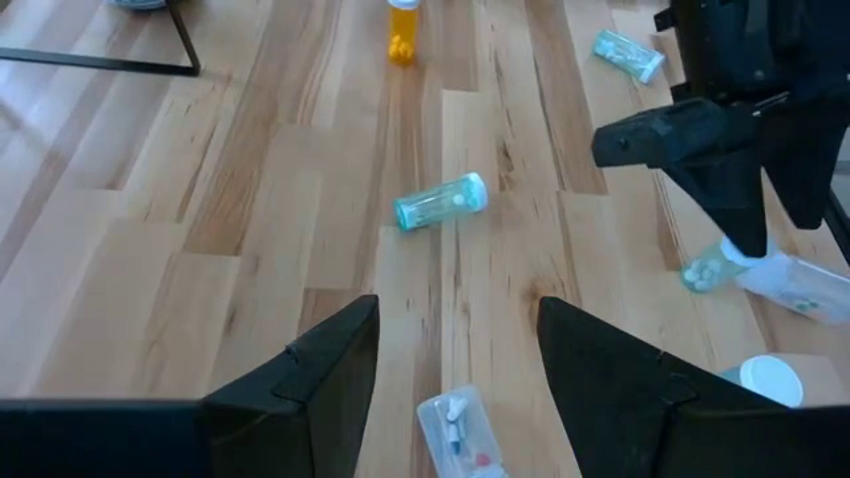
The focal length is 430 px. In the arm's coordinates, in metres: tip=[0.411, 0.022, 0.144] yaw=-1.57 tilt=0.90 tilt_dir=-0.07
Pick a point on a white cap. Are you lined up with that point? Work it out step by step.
White cap: at (768, 376)
Going straight down, the gripper lands at: (426, 412)
Error right in the picture ≈ 0.170 m
Error up in the picture ≈ 0.014 m
Picture right, in the arm's axes = (cos(yaw), sin(yaw)) = (cos(-1.57), sin(-1.57)) = (0.001, -1.000)
Picture up, in the arm's axes = (-sin(yaw), cos(yaw)) = (1.000, 0.001)
Move = error right * picture right + error up * picture up = 0.170 * (0.001, -1.000) + 0.014 * (1.000, 0.001) = (0.014, -0.170) m
Goal = tip + move = (0.411, 0.022) + (0.014, -0.170) = (0.425, -0.148) m
Distance to move = sqrt(0.014^2 + (-0.170)^2) = 0.171 m
Lined up (within 0.02 m)? 0.171 >= 0.02, so no
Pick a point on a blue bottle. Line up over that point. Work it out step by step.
Blue bottle: at (456, 199)
Going straight down, the gripper lands at: (426, 412)
Error right in the picture ≈ 0.021 m
Error up in the picture ≈ 0.144 m
Picture right, in the arm's axes = (cos(yaw), sin(yaw)) = (cos(-1.57), sin(-1.57)) = (0.001, -1.000)
Picture up, in the arm's axes = (-sin(yaw), cos(yaw)) = (1.000, 0.001)
Move = error right * picture right + error up * picture up = 0.021 * (0.001, -1.000) + 0.144 * (1.000, 0.001) = (0.144, -0.021) m
Goal = tip + move = (0.411, 0.022) + (0.144, -0.021) = (0.555, 0.001) m
Distance to move = sqrt(0.144^2 + (-0.021)^2) = 0.146 m
Lined up before moving (within 0.02 m)? 0.146 >= 0.02, so no
